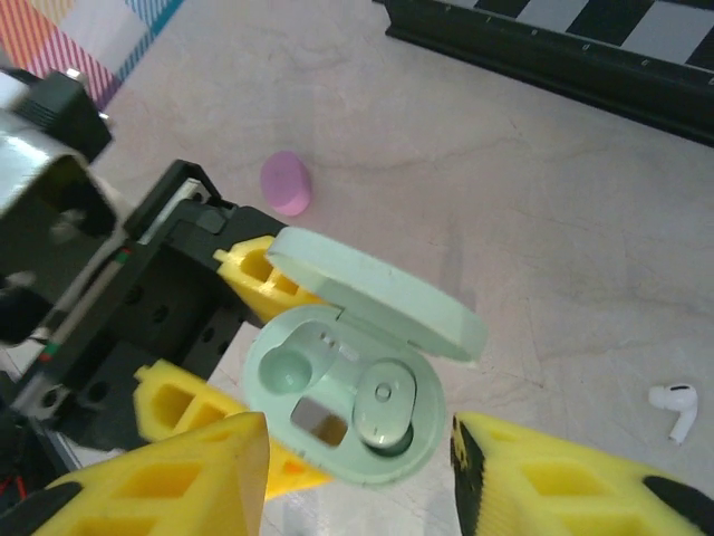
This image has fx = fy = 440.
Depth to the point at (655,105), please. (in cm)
Along the camera's viewing axis, the point at (655,105) is 29.2 cm out.

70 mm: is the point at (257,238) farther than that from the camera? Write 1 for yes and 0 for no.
1

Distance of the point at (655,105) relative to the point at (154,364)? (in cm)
The point at (154,364) and the point at (655,105) are 33.9 cm apart.

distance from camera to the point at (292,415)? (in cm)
The range from the camera to the point at (292,415) is 12.0 cm.

